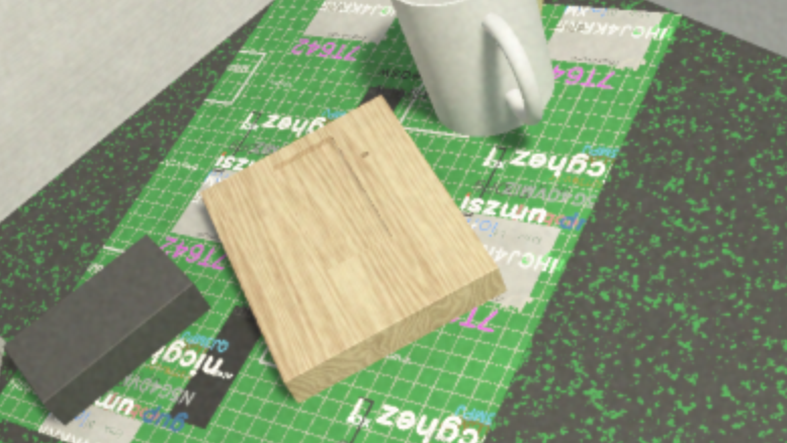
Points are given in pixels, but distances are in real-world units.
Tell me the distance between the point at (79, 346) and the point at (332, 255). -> 14.7 centimetres
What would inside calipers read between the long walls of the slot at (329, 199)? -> 4.0 centimetres
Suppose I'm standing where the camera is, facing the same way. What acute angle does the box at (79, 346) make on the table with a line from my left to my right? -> 38 degrees
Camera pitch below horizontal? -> 46 degrees
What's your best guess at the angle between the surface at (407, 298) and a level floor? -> 0 degrees
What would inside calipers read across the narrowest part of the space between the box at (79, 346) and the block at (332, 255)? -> 2.3 centimetres
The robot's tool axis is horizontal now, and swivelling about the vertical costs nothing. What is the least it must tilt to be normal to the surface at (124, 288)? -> 90 degrees
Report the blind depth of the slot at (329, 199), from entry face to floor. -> 0.4 centimetres
